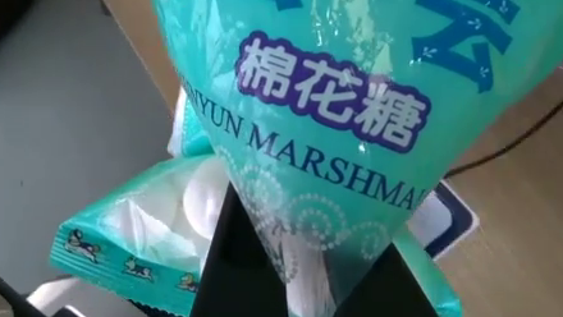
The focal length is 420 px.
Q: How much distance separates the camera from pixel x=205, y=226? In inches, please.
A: It's about 4.1 inches away.
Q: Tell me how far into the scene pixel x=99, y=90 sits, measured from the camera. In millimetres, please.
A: Maybe 1269 millimetres.
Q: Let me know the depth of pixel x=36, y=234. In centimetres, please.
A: Around 121.9 centimetres.
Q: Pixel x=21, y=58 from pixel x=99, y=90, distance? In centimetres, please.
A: approx 32.4 centimetres
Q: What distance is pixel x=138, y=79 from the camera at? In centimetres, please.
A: It's roughly 126.1 centimetres from the lens.
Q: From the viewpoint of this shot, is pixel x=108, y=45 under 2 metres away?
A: Yes
